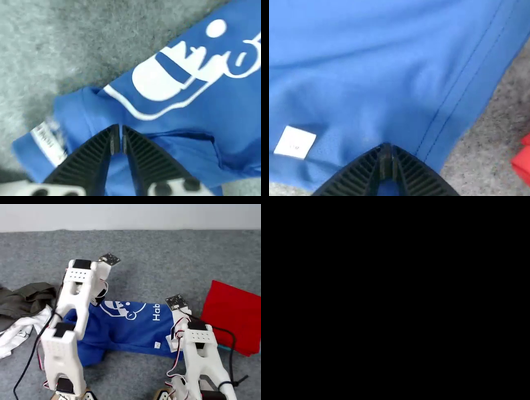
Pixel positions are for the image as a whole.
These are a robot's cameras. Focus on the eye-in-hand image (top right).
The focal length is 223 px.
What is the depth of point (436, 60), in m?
0.112
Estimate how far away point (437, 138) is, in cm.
12.2
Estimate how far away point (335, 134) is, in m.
0.121
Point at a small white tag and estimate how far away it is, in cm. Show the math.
Position in the image: (294, 142)
Edges: (280, 138), (309, 148)
Size in the image = √((309 - 280)² + (148 - 138)²) = 31 px
True size ≈ 1.6 cm
Depth = focal length × true size / size in the image = 223 × 1.6 / 31 = 11.5 cm
